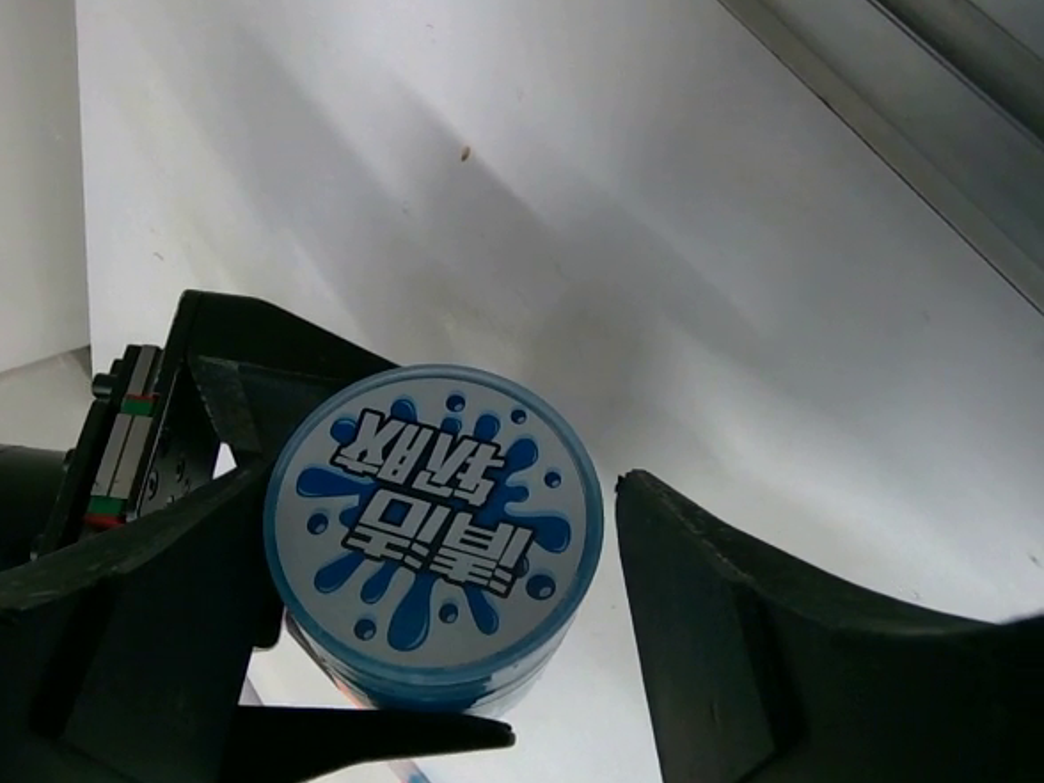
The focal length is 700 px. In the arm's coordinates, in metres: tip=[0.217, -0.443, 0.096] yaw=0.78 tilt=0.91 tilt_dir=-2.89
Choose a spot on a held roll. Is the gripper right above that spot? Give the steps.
Held roll: at (435, 524)
Spot straight below the gripper: (661, 378)
Offset right in the picture ≈ 0.021 m, ignoring height (the point only appears left of the landing spot because of the viewpoint)
Offset up in the picture ≈ 0.010 m, ignoring height (the point only appears below the landing spot because of the viewpoint)
Picture right, in the arm's axes = (cos(yaw), sin(yaw)) = (cos(0.78), sin(0.78)) = (0.711, 0.703)
Picture up, in the arm's axes = (-sin(yaw), cos(yaw)) = (-0.703, 0.711)
Move = offset right × picture right + offset up × picture up = 0.021 × (0.711, 0.703) + 0.010 × (-0.703, 0.711) = (0.008, 0.022) m
Goal = tip + move = (0.217, -0.443) + (0.008, 0.022) = (0.225, -0.421) m
Distance to move = √(0.008² + 0.022²) = 0.023 m
Lined up (within 0.02 m)? 0.023 ≥ 0.02, so no
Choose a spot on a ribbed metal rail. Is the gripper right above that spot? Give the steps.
Ribbed metal rail: at (901, 77)
Spot straight below the gripper: (661, 378)
Offset right in the picture ≈ 0.043 m
Offset up in the picture ≈ 0.079 m
Picture right, in the arm's axes = (cos(yaw), sin(yaw)) = (cos(0.78), sin(0.78)) = (0.711, 0.703)
Picture up, in the arm's axes = (-sin(yaw), cos(yaw)) = (-0.703, 0.711)
Move = offset right × picture right + offset up × picture up = 0.043 × (0.711, 0.703) + 0.079 × (-0.703, 0.711) = (-0.025, 0.086) m
Goal = tip + move = (0.217, -0.443) + (-0.025, 0.086) = (0.192, -0.357) m
Distance to move = √((-0.025)² + 0.086²) = 0.090 m
Lined up (within 0.02 m)? 0.090 ≥ 0.02, so no
